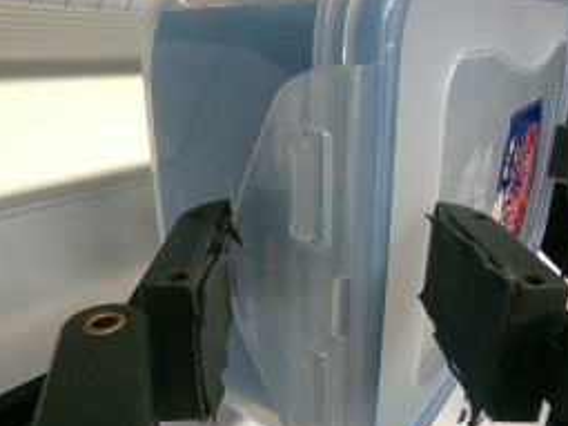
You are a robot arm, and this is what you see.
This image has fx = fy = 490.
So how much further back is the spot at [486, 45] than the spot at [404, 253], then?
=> I'd say 4.1 centimetres.
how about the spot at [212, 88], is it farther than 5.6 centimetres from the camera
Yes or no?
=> yes
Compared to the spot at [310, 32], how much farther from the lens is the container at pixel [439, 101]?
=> 2.7 centimetres farther.
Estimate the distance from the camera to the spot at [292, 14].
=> About 9.6 centimetres from the camera.
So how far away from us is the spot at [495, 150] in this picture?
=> It's about 18.4 centimetres away.
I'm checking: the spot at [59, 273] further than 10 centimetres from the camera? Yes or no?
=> yes
